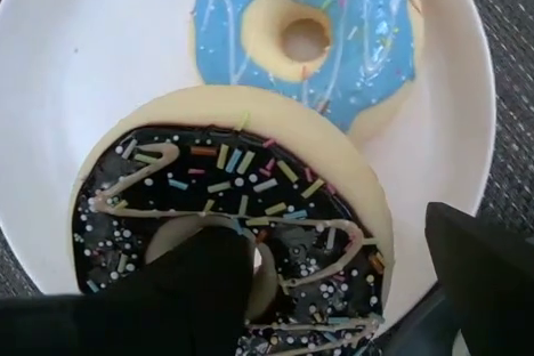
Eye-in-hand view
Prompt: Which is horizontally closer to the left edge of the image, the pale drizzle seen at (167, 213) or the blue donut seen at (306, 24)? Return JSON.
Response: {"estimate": "the pale drizzle"}

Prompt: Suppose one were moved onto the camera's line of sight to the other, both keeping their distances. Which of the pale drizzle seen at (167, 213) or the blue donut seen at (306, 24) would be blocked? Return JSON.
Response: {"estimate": "the blue donut"}

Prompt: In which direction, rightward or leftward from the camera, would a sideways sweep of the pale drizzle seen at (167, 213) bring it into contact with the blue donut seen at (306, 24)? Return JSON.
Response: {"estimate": "rightward"}

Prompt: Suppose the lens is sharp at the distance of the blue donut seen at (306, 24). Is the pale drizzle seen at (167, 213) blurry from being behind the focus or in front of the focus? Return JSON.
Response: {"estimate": "in front of the focus"}

